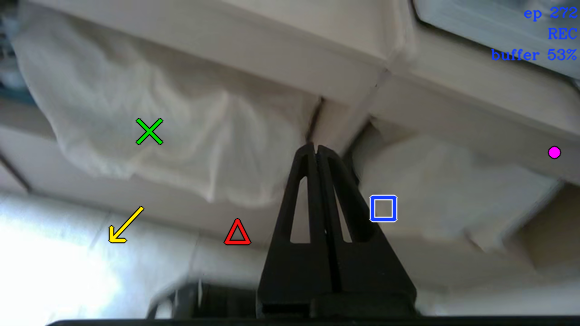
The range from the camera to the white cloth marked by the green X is 761 millimetres.
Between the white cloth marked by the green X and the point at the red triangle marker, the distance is 468 millimetres.
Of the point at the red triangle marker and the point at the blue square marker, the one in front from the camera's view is the point at the blue square marker.
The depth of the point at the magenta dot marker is 515 millimetres.
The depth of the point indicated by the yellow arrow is 1019 millimetres.
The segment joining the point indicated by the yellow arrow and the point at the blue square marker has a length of 920 millimetres.
